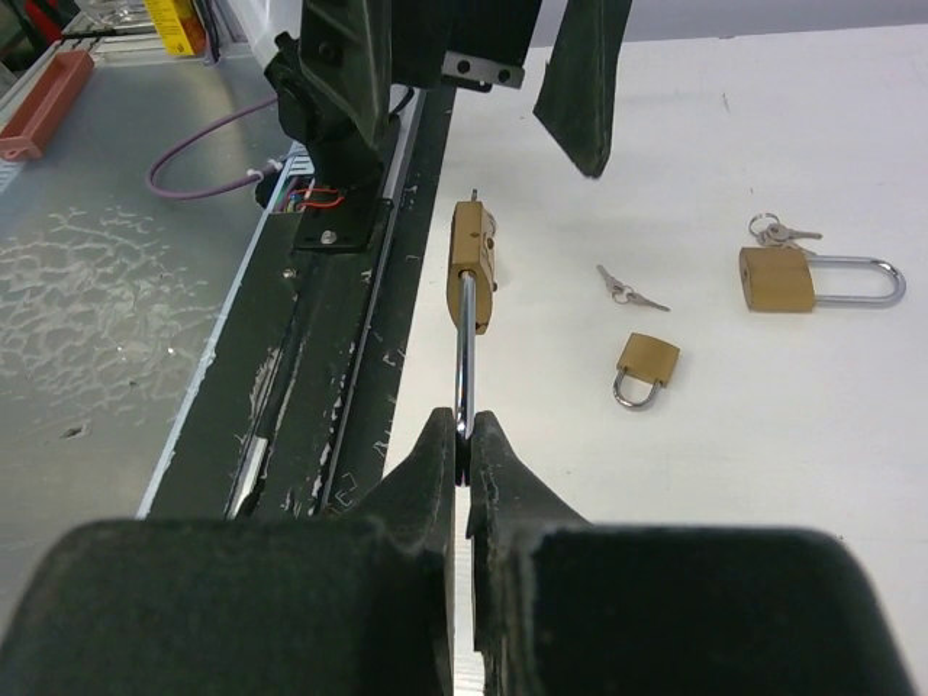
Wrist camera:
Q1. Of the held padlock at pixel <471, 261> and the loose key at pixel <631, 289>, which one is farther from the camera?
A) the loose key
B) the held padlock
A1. A

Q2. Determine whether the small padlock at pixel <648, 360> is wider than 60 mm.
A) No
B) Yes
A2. A

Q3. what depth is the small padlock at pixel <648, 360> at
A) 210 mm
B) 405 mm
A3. B

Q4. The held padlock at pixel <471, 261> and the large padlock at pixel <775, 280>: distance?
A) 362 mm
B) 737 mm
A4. A

